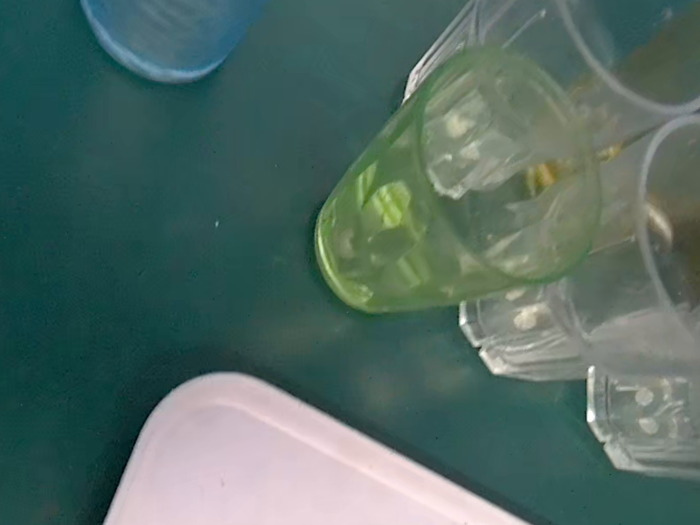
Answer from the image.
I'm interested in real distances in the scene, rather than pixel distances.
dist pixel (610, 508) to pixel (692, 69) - 0.18 m
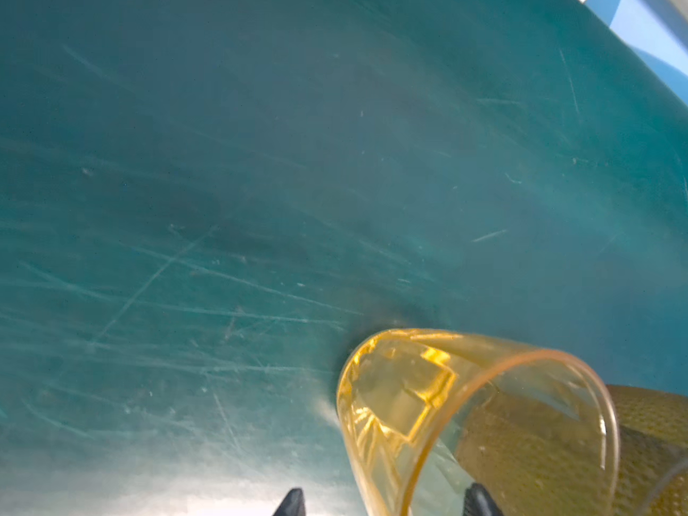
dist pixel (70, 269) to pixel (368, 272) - 0.11 m
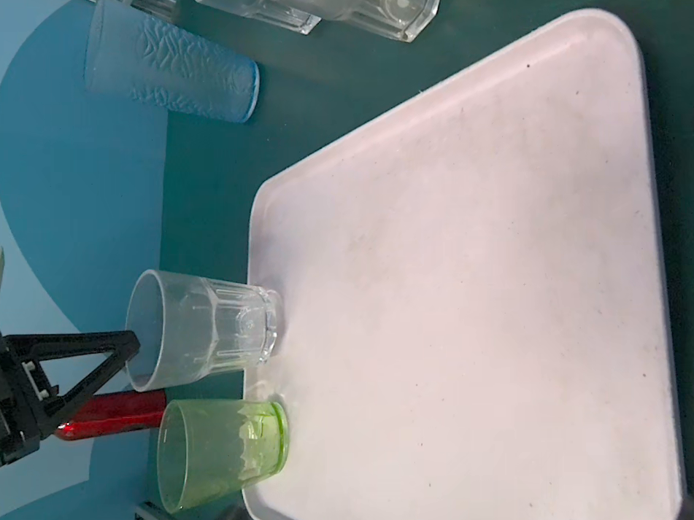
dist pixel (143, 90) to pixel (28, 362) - 0.24 m
